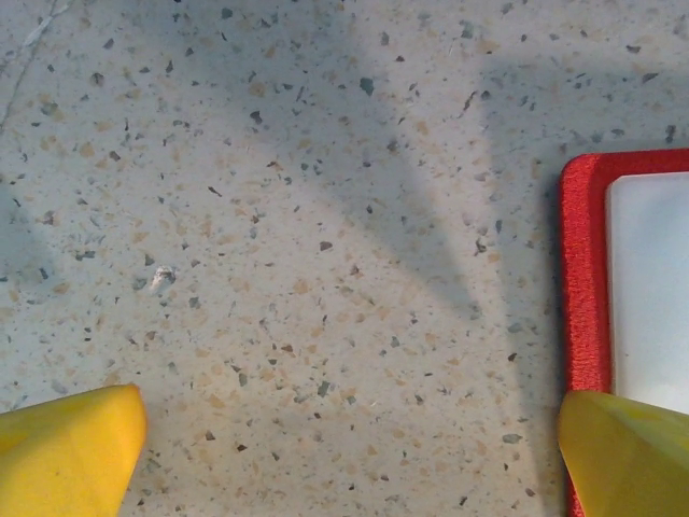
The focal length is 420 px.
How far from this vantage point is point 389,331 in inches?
4.02

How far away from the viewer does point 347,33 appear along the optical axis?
10.1cm

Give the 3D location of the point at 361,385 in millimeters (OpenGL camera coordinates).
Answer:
(4, -31, -103)

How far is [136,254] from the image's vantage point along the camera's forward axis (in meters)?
0.104

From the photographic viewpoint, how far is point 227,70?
0.102 m

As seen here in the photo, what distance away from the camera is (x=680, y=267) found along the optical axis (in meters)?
0.097

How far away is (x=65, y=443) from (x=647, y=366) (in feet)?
0.402

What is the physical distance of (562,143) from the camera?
0.100 metres

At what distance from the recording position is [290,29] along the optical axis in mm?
101

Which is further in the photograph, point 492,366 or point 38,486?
point 492,366

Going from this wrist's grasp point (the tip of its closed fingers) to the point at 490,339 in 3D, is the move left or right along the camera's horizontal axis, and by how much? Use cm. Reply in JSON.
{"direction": "right", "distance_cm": 3.4}

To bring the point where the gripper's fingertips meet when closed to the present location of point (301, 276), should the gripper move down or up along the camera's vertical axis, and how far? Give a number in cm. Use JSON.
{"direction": "up", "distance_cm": 3.0}

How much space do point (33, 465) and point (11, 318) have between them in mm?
60

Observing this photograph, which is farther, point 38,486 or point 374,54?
point 374,54

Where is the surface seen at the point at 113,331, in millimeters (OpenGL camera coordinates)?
(-58, -18, -105)

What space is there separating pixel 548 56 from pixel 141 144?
0.101 m

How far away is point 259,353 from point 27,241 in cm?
6.6

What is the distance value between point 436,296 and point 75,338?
0.091 m

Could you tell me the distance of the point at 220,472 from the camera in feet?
0.343

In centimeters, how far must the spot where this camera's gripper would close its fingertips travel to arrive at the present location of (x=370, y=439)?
1.5

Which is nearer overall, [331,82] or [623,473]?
[623,473]

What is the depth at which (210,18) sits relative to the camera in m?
0.102

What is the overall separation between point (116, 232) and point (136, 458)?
53mm

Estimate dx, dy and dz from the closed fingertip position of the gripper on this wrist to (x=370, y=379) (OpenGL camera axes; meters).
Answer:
(0.005, 0.004, -0.010)

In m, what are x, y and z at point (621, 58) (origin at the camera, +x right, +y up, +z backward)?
(0.066, 0.047, -0.099)
